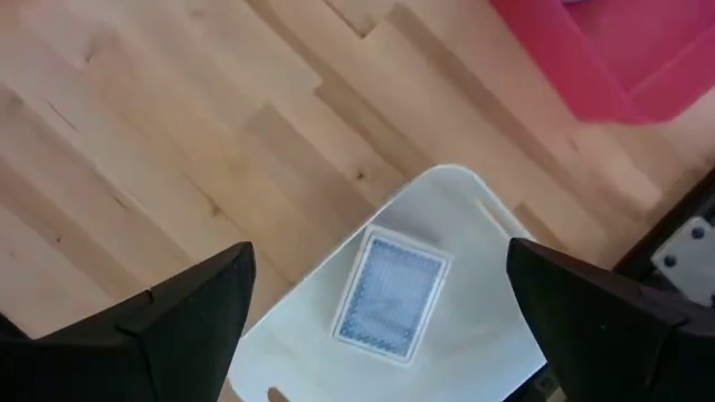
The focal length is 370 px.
State whether the white tray @ x=469, y=324 appears left or right of the gripper. Right
find the forward offset of the white tray @ x=469, y=324 from the fingertips along the gripper's axis 13.3 cm
